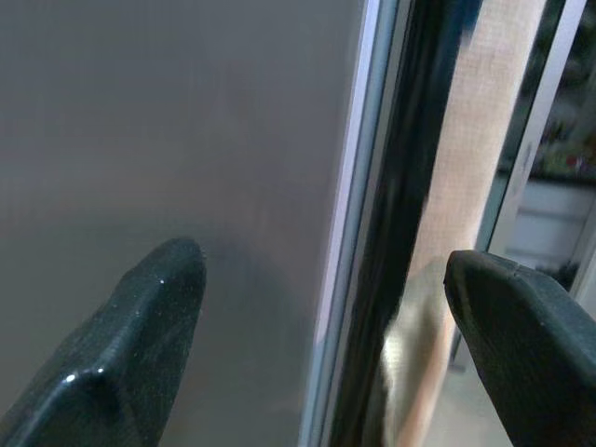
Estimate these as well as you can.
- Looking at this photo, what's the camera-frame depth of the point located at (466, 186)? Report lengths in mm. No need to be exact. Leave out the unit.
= 108
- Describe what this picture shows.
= Two dark gripper fingers are in front of a smooth grey panel with a pale metallic edge, beside a dark gap and a beige vertical strip, with a blurry room at the right.
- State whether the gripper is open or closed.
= It is open.
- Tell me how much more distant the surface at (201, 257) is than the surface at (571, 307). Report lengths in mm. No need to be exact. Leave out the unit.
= 30
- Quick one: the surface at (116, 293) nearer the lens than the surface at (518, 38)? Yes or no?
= Yes.
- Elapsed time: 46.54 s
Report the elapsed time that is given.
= The elapsed time is 46.54 s.
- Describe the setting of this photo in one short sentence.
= It looks like an indoor space, with a large grey panel up close and a blurry room behind it.
